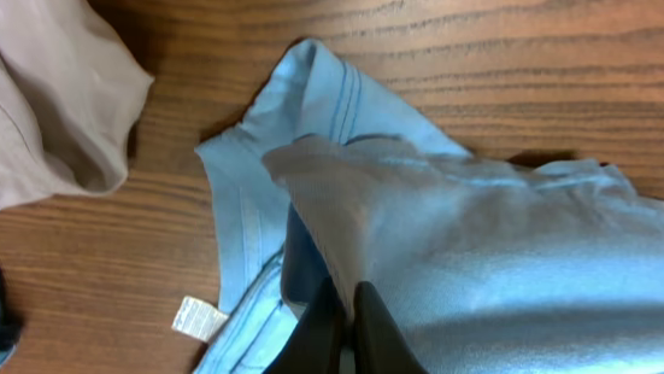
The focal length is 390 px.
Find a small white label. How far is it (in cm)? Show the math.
Location: (199, 320)
Edge pixels: (179, 311), (218, 329)
Apparent size = √((218 − 179)² + (329 − 311)²) = 43 px
True size ≈ 2.5 cm
Depth = focal length × true size / apparent size = 390 × 2.5 / 43 = 22.7 cm
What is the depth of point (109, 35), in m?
0.141
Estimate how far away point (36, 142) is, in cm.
15.4
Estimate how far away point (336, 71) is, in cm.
18.0
